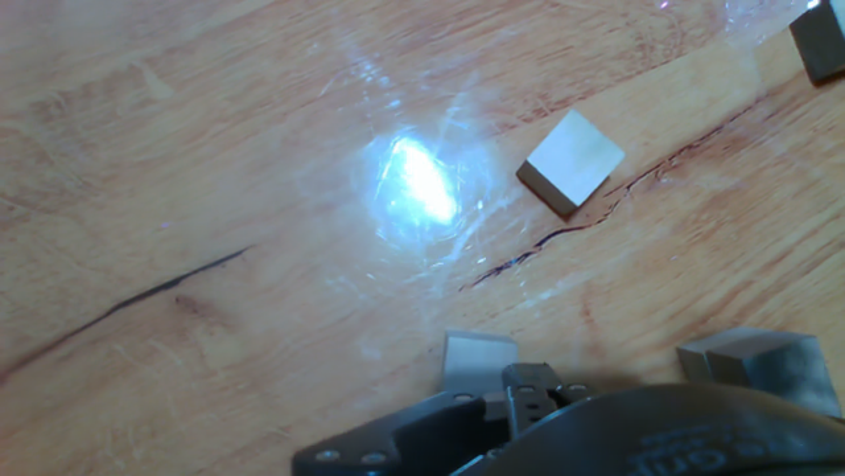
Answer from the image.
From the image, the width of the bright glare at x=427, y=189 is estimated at 1.9 centimeters.
